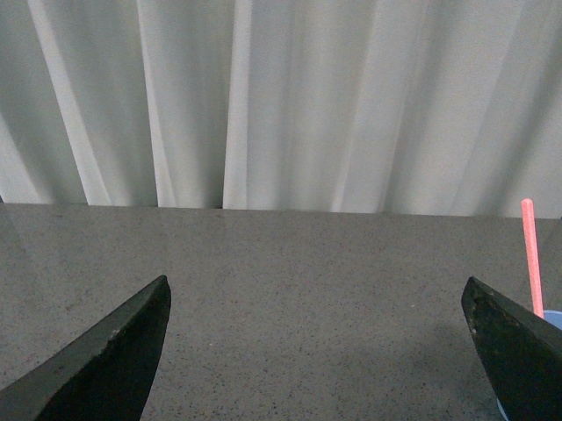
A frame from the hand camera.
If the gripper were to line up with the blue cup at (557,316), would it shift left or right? Right
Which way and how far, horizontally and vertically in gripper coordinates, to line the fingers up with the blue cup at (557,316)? 25.1cm right and 17.5cm down
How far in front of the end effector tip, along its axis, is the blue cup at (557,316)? 15.7cm
